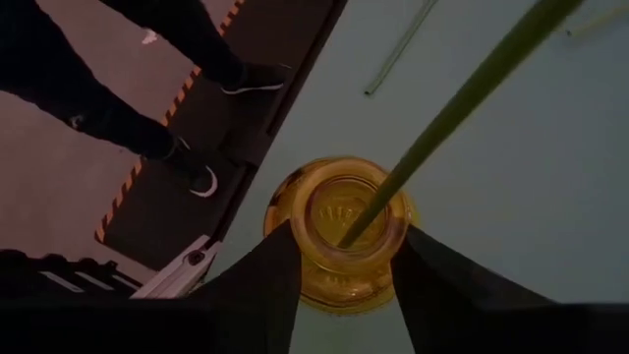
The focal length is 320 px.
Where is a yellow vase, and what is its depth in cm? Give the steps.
Location: (321, 197)
Endpoints: (313, 305), (361, 159)
Size in the image = sqrt((361 - 313)^2 + (305 - 159)^2) = 154 px
Physical size ≈ 4.8 cm
Depth = focal length * physical size / size in the image = 320 * 4.8 / 154 = 10.0 cm
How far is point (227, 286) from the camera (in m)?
0.062
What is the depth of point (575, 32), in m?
0.247
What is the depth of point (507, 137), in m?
0.231
